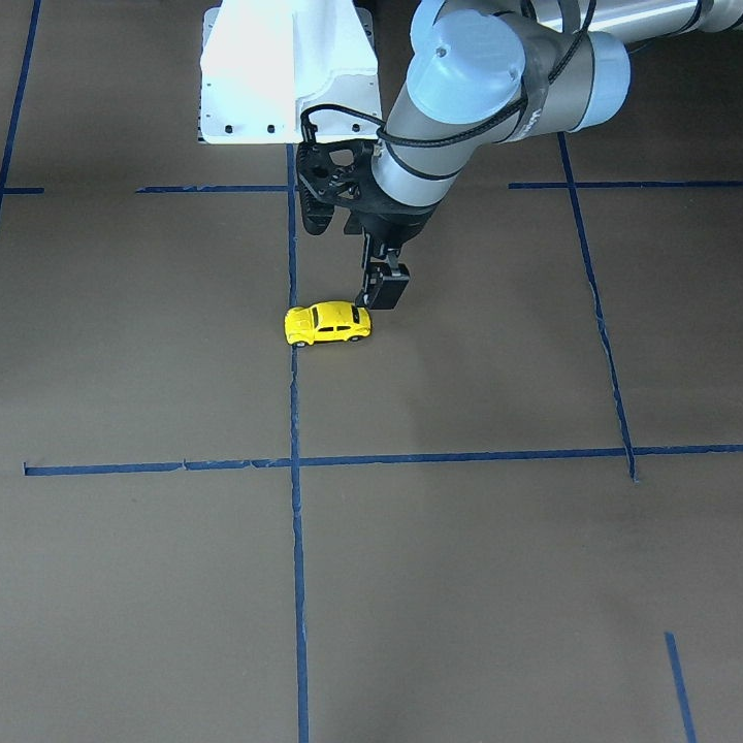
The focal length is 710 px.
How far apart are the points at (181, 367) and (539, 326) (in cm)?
45.9
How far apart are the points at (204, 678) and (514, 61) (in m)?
0.637
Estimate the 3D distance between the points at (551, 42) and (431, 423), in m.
0.441
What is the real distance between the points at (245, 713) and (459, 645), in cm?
23.3
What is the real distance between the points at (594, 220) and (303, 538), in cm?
59.9
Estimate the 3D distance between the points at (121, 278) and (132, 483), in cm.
27.7
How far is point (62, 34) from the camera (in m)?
1.092
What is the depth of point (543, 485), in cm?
83.8
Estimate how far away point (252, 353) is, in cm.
88.6
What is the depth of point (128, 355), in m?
0.881
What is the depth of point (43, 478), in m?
0.815
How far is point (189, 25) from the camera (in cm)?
111.5
